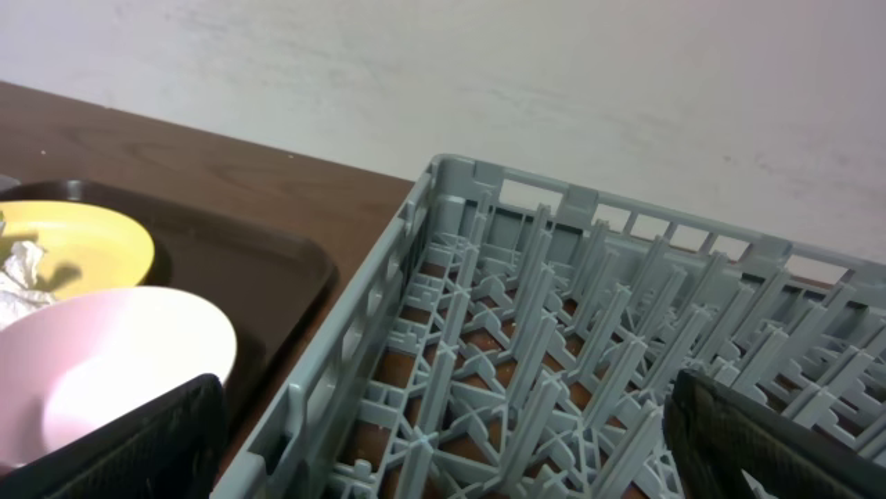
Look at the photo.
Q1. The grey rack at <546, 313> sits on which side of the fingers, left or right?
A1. Right.

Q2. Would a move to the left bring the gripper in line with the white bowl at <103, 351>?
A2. Yes.

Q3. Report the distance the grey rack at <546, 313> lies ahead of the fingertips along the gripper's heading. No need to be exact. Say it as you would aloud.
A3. Fifteen centimetres.

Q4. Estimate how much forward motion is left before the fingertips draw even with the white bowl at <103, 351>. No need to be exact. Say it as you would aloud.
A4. Fourteen centimetres.

